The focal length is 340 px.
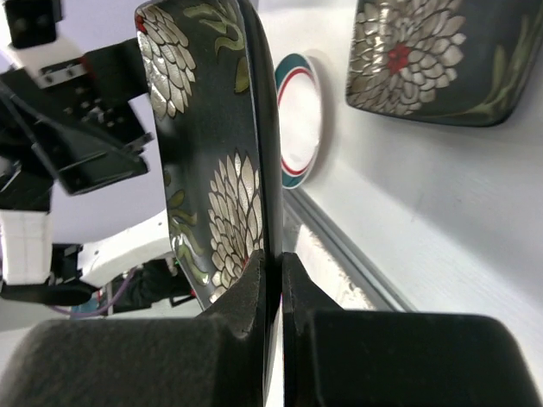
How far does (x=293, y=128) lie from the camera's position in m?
0.541

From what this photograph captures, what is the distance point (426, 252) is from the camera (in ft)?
1.001

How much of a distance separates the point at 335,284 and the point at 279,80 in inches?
12.96

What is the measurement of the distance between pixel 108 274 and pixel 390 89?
19.72 inches

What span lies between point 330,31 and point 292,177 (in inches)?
8.19

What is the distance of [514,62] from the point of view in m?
0.208

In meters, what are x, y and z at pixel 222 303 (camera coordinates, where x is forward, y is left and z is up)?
(0.087, 0.013, -0.026)

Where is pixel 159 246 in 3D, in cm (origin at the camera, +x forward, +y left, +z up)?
(54.2, 17.9, -6.8)

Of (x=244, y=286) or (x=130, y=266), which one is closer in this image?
(x=244, y=286)

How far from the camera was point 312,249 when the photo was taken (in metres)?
0.495

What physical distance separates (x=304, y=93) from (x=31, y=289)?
1.666 ft

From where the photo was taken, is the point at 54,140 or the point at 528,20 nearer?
the point at 528,20

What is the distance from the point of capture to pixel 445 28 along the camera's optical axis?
269 millimetres

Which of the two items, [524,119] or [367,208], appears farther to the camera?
[367,208]

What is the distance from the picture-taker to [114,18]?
24.99 inches

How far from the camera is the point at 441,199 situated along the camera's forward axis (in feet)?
0.942

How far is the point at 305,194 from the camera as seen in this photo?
52.0 cm
